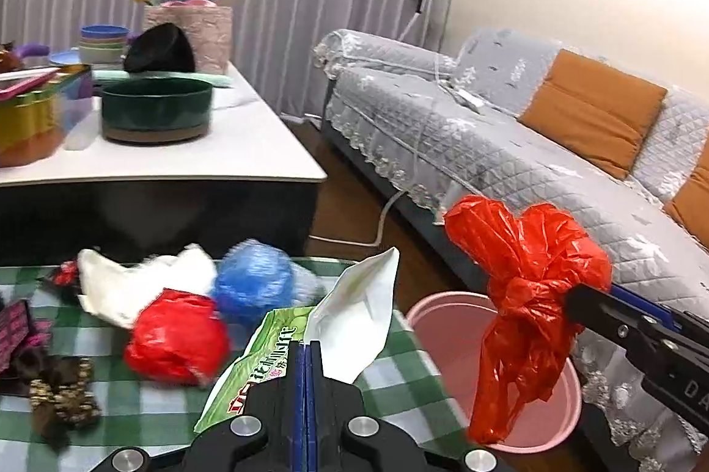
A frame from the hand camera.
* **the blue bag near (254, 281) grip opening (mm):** 60
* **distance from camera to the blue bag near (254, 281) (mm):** 286
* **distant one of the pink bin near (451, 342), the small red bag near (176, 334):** pink bin
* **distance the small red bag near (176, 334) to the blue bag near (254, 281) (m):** 0.072
